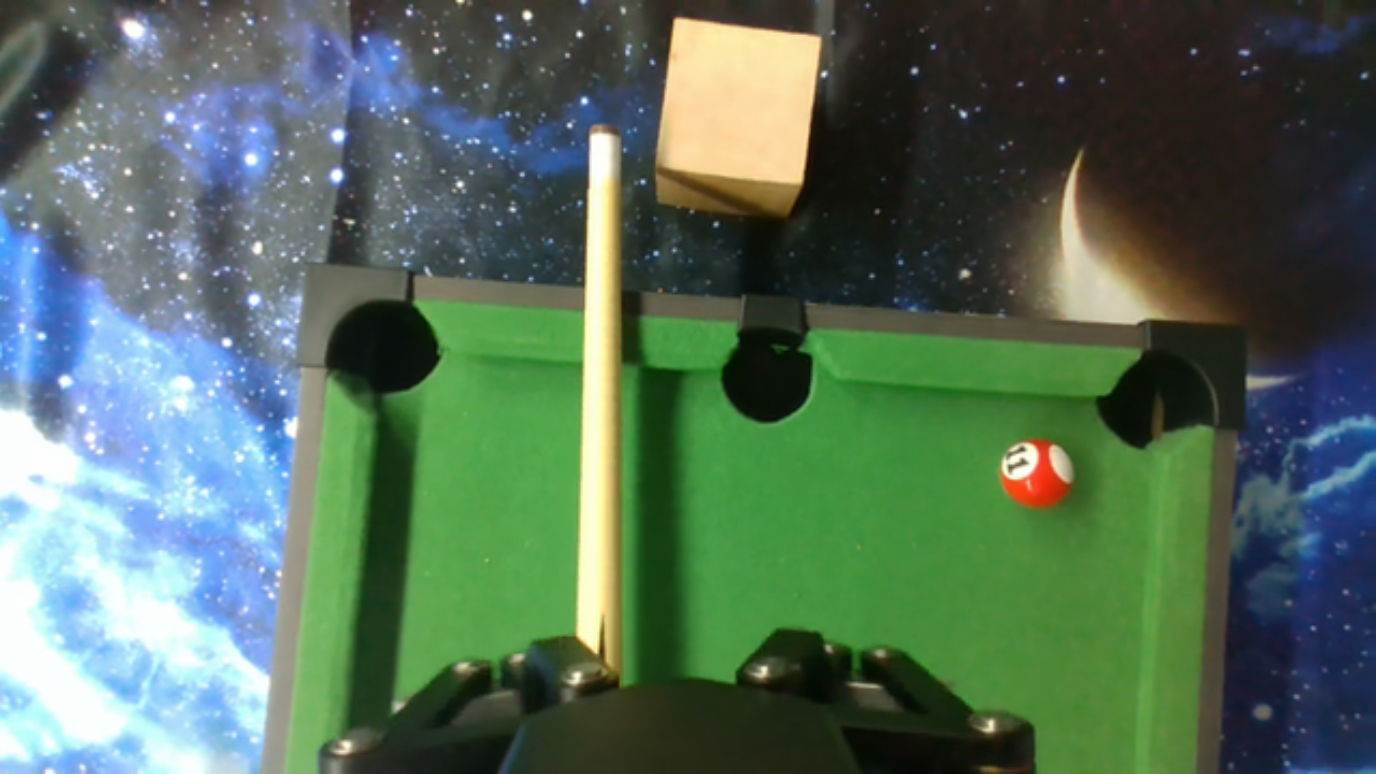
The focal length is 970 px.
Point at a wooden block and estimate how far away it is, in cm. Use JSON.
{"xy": [742, 67], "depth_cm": 37.7}
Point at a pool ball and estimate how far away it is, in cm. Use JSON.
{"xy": [1039, 471], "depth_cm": 35.0}
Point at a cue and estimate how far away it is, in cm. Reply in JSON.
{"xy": [598, 495], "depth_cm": 34.3}
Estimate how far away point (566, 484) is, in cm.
37.2
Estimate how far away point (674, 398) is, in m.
0.37
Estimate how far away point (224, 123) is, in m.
0.43
